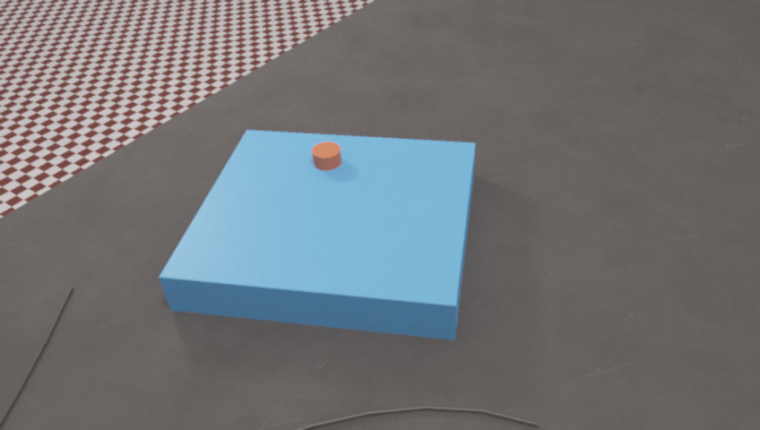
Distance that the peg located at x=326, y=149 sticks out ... 1.3 cm
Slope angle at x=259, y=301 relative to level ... 90°
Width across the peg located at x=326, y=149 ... 2.5 cm
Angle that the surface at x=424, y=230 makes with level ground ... 0°
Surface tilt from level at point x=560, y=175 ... 0°
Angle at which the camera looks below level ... 40°
